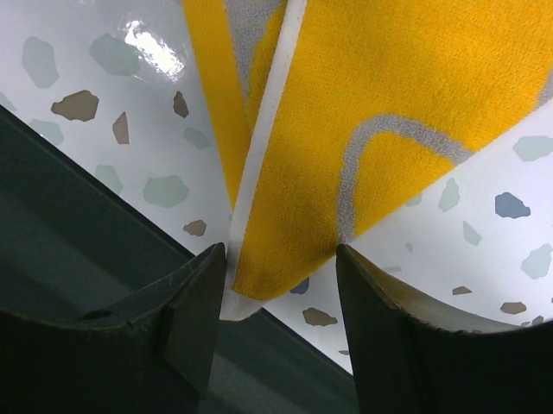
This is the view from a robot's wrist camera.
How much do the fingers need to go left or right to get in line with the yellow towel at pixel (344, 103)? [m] Right by 0.025 meters.
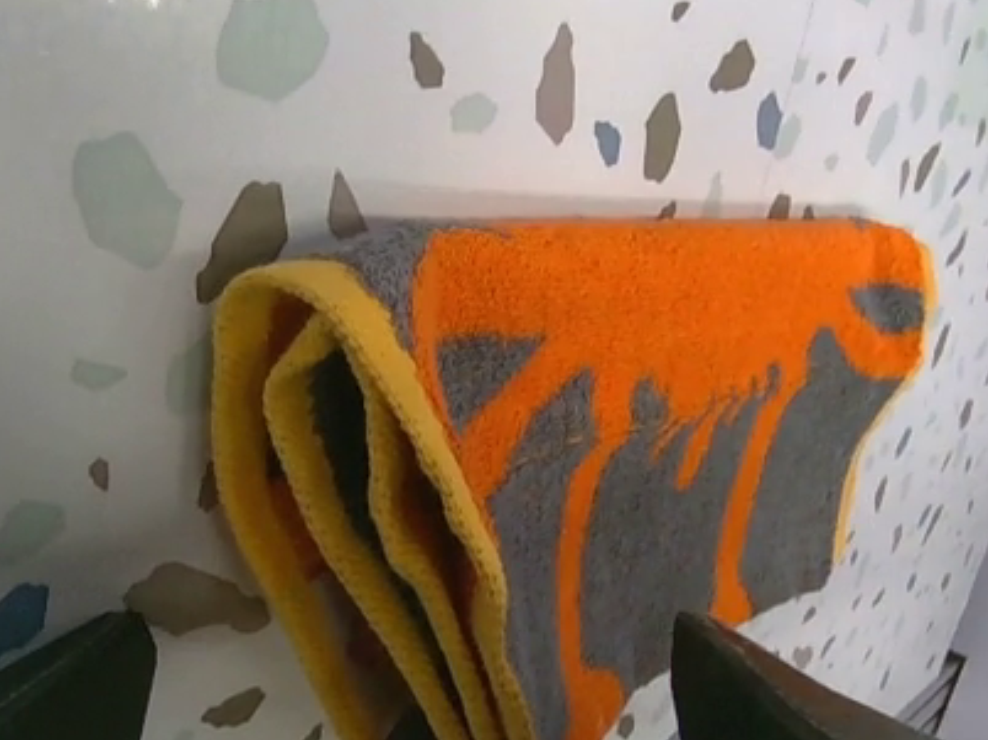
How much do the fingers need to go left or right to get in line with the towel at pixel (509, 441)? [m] Right by 0.018 meters.
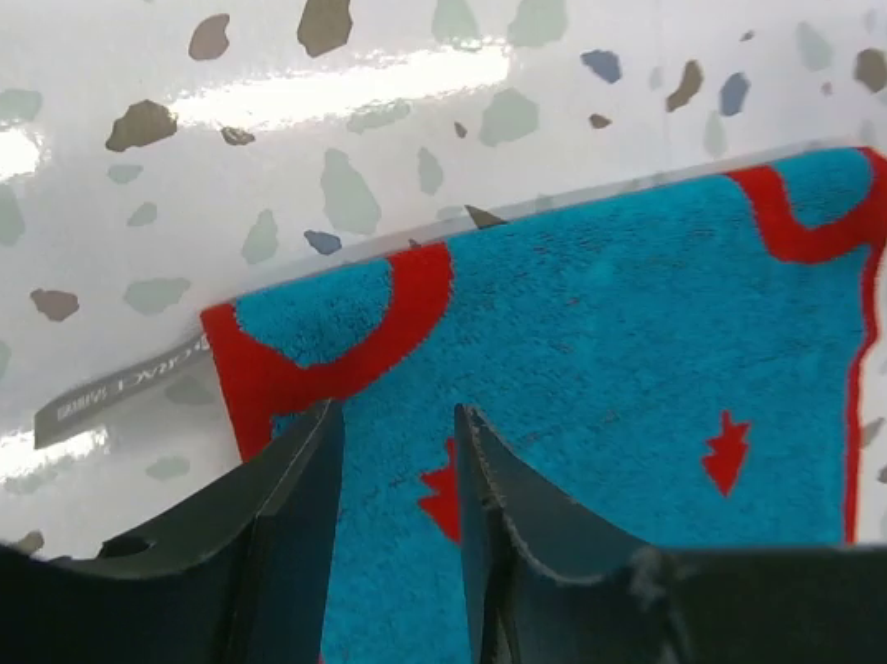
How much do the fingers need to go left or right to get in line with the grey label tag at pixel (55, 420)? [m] Left by 0.095 meters.
